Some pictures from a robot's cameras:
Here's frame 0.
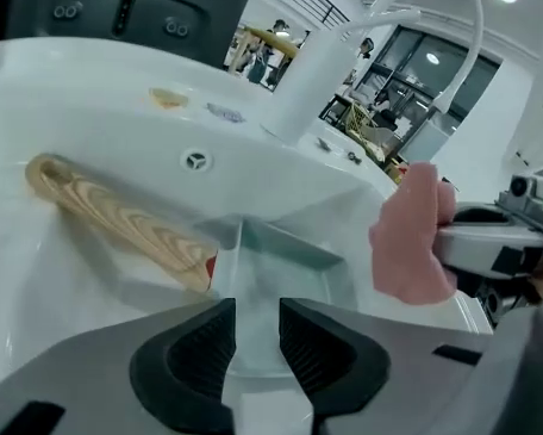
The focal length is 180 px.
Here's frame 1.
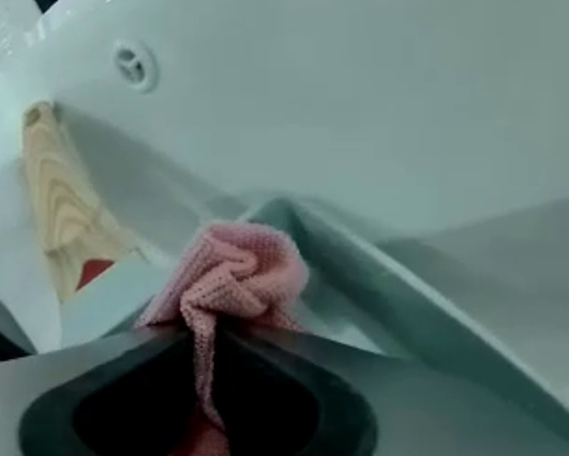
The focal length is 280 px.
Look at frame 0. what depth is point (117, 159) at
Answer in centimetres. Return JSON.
{"answer_cm": 11.0}
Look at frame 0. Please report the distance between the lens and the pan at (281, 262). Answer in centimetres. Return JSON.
{"answer_cm": 25.7}
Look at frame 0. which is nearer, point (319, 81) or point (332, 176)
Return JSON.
{"answer": "point (319, 81)"}
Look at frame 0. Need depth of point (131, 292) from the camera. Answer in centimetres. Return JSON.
{"answer_cm": 13.8}
